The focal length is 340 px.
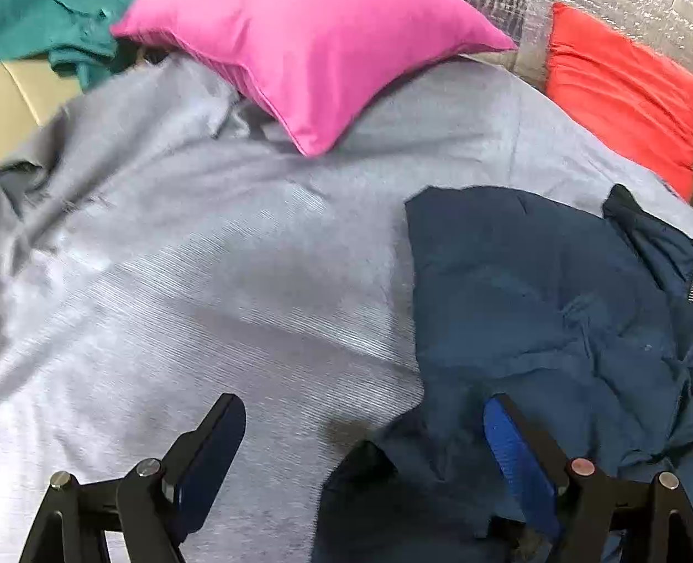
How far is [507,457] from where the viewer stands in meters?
0.08

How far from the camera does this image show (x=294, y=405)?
14.5 centimetres

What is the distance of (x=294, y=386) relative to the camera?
15.1 centimetres

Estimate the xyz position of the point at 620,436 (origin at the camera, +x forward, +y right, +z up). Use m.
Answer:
(0.095, 0.115, -0.063)

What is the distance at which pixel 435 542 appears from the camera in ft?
0.32

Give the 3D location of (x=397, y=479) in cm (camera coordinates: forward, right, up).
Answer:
(11.4, 1.9, -7.7)

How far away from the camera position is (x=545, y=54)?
54.2cm

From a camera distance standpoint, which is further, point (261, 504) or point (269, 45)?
point (269, 45)

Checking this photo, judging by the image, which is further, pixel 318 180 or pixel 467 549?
pixel 318 180

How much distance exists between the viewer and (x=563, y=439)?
0.10 metres

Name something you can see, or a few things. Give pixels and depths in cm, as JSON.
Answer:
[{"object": "grey bed", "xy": [169, 270], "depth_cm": 18.9}]

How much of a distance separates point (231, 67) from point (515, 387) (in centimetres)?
31.0

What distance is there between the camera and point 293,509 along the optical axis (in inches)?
4.51

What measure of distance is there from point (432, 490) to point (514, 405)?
0.05 m

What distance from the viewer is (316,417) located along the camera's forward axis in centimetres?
14.2

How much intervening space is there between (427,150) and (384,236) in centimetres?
15.0

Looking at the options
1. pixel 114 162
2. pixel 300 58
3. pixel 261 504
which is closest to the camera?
pixel 261 504

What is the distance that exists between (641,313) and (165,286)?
28.2cm
